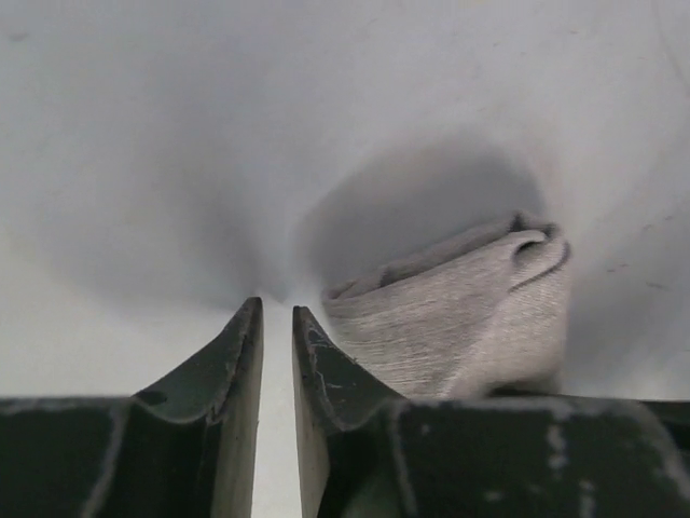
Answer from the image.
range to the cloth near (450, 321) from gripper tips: 6 centimeters
